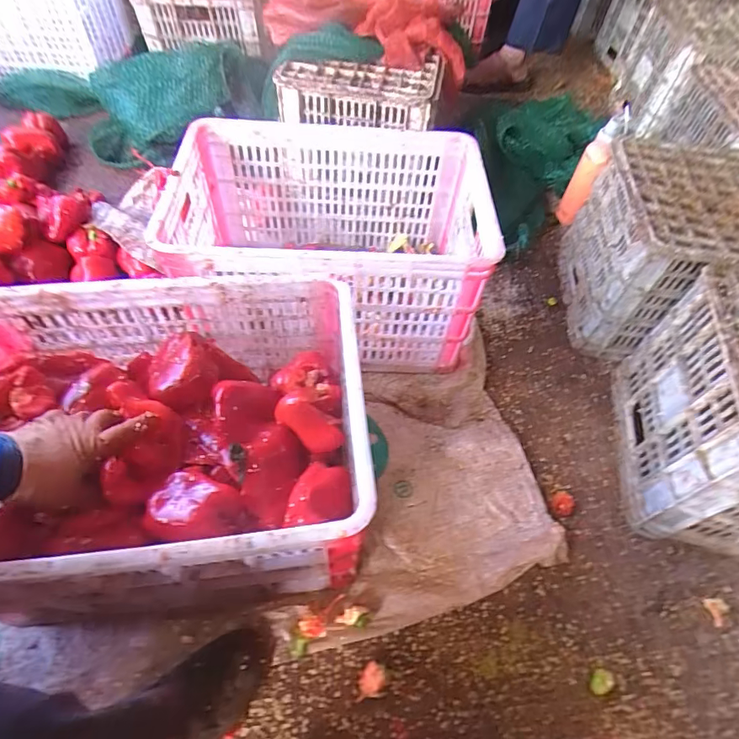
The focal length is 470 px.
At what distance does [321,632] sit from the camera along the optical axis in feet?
2.02

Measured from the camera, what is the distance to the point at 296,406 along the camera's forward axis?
57.4cm

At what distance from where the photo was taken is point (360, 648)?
2.091 ft

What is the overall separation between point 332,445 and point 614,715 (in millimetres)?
514

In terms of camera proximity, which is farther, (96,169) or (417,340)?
(96,169)

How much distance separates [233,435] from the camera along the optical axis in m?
0.61

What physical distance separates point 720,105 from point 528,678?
1.25m

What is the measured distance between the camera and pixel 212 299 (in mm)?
631

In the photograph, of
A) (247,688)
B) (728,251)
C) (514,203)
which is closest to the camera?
(247,688)

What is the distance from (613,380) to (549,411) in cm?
15.9

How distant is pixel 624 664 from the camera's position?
25.51 inches

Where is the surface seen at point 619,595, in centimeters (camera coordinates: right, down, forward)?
(37.3, 33.7, 69.9)

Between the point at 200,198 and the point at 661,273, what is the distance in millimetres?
802

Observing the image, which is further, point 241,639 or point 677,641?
point 677,641

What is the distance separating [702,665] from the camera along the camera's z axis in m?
0.65

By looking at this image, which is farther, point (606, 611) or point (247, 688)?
point (606, 611)

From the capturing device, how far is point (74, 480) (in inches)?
19.63

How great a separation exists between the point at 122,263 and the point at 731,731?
4.010 ft

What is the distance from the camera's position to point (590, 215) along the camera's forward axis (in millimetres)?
1009

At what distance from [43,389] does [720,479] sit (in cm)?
87.3

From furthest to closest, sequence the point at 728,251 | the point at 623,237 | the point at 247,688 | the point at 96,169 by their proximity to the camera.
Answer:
the point at 96,169 → the point at 623,237 → the point at 728,251 → the point at 247,688

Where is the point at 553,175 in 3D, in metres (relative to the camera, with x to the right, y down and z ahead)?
(0.495, -0.522, 1.261)

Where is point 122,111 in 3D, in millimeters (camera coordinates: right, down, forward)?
(-587, -613, 1113)
